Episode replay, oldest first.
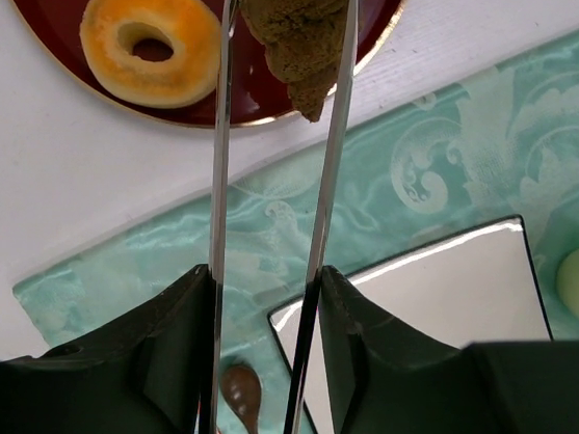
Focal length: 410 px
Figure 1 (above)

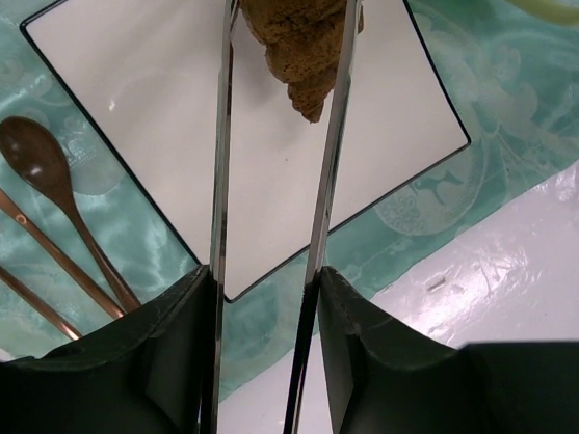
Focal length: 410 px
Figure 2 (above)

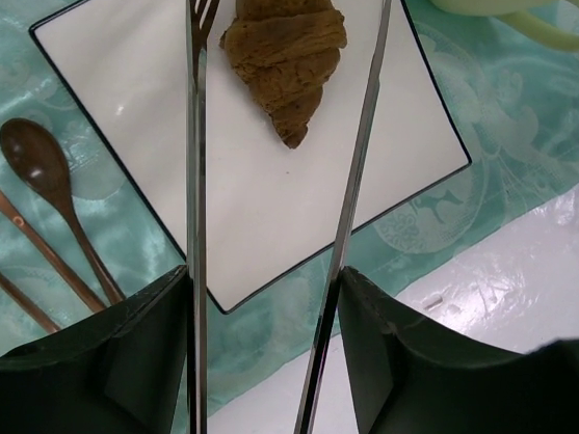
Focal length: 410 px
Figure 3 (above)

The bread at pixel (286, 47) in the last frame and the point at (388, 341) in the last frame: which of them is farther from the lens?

The bread at pixel (286, 47) in the last frame.

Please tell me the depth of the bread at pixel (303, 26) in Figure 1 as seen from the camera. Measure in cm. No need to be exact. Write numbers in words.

Nineteen centimetres.

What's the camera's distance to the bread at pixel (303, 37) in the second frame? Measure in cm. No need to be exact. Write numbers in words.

Nineteen centimetres.

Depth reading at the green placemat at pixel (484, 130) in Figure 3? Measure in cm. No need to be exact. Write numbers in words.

Thirty-one centimetres.

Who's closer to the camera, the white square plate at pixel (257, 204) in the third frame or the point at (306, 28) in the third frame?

The point at (306, 28) in the third frame.

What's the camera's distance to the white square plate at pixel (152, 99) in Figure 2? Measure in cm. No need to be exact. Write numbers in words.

Twenty-five centimetres.

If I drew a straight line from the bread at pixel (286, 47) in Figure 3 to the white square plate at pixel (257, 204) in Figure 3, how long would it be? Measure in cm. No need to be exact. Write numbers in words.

Ten centimetres.

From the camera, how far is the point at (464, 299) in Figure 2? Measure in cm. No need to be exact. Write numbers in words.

Thirty-six centimetres.

